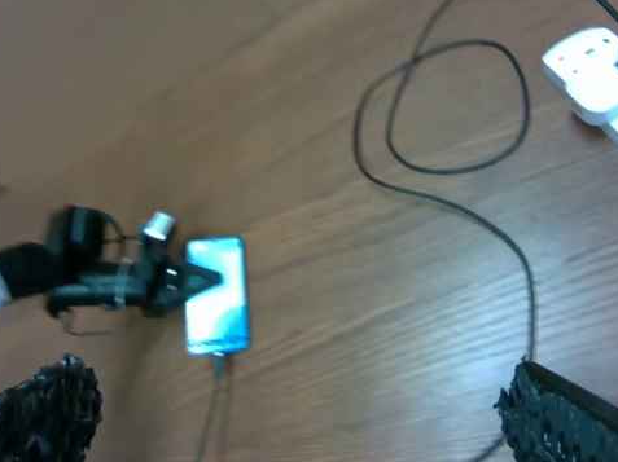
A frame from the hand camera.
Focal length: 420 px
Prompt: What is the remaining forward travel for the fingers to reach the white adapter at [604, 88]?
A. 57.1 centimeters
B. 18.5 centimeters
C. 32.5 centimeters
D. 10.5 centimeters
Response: C.

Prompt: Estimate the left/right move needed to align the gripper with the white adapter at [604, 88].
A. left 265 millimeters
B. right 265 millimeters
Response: B.

